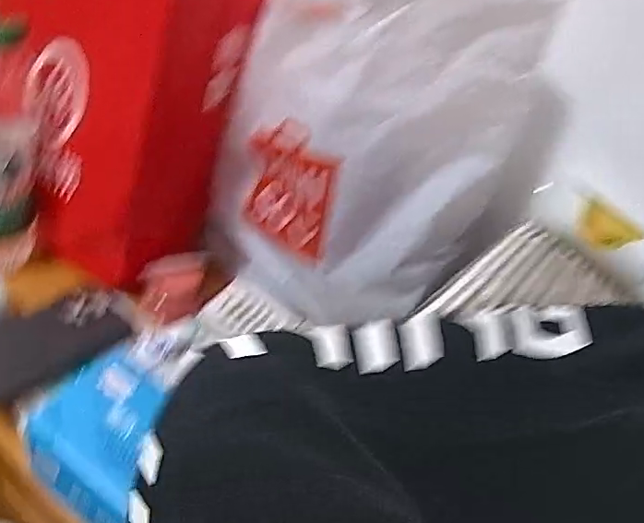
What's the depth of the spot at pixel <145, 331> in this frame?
43.8cm or so.

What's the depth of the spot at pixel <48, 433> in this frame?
29.8cm or so.

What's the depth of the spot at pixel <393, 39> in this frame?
35.8cm or so.

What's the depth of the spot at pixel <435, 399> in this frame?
24.4cm or so.

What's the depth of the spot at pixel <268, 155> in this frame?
43.8cm or so.

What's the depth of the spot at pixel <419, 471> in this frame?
21.4cm or so.

